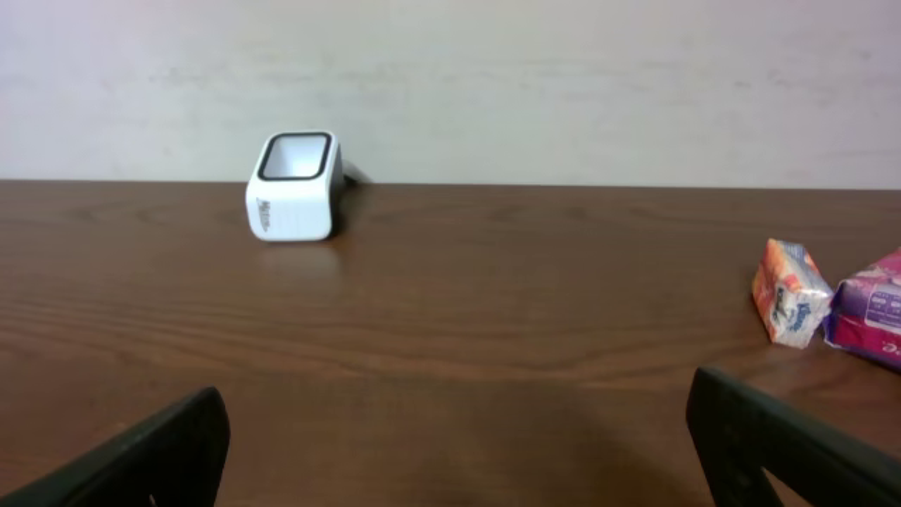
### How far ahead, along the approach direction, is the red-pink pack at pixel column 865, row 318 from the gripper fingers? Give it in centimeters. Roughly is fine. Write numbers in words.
Twenty centimetres

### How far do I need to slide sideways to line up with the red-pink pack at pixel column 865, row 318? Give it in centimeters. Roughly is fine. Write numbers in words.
Twenty-nine centimetres to the right

